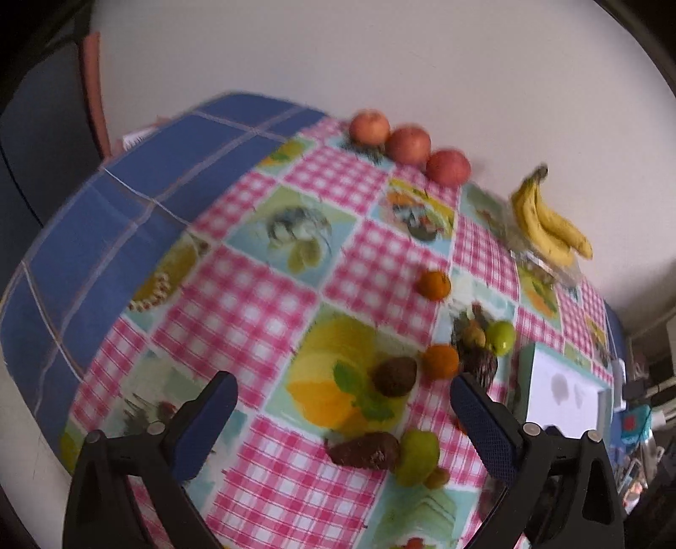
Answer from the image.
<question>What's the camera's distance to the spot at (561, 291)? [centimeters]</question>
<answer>approx. 36.4 cm</answer>
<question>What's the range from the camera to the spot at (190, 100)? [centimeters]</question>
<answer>approx. 46.8 cm</answer>
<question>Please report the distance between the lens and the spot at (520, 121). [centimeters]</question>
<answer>approx. 29.6 cm</answer>
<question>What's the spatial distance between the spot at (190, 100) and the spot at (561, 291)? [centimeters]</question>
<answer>approx. 99.8 cm</answer>
